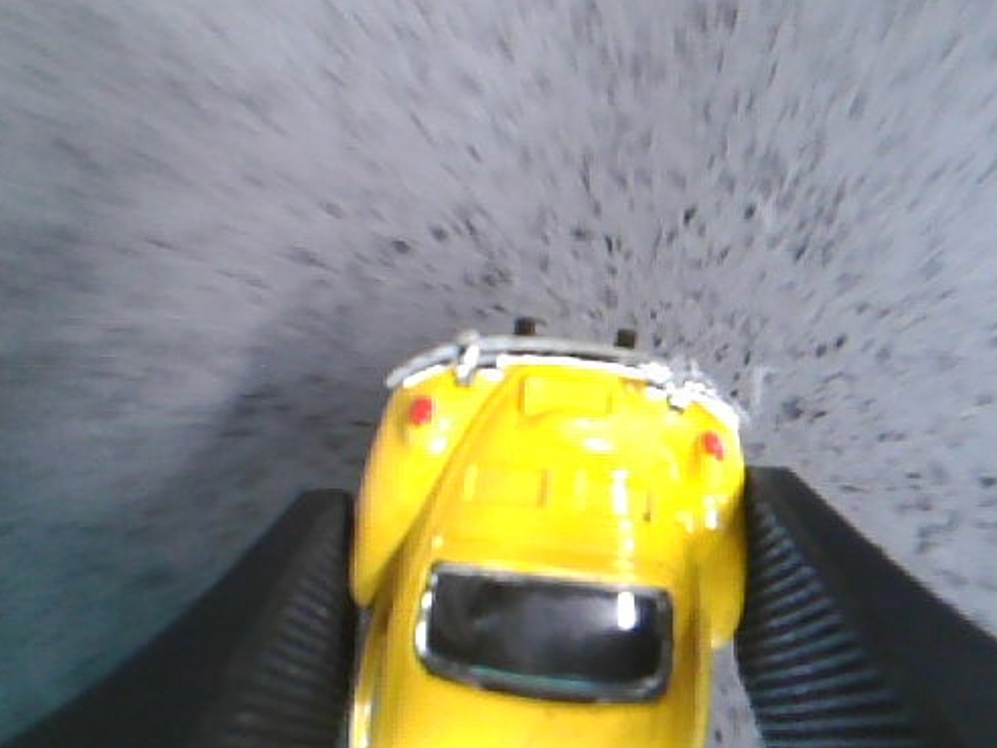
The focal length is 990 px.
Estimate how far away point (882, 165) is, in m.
0.17
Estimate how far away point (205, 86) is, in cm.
18.0
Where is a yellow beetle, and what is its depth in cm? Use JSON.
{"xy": [550, 564], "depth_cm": 10.1}
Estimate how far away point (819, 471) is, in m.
0.17
